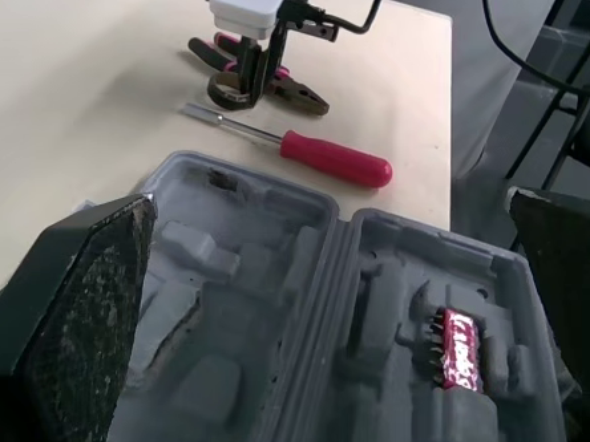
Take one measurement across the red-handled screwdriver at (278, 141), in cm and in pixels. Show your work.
Physical size ≈ 16.9 cm
Edges: (182, 111), (390, 178)
Apparent size = √((390 - 182)² + (178 - 111)²) = 219 px
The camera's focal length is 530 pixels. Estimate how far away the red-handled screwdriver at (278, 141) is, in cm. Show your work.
Depth = focal length · physical size / apparent size = 530 · 16.9 / 219 = 40.9 cm
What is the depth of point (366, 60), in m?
0.549
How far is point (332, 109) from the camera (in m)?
0.461
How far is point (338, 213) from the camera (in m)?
0.327
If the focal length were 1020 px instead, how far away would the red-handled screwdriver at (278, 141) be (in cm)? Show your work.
Depth = focal length · physical size / apparent size = 1020 · 16.9 / 219 = 78.7 cm
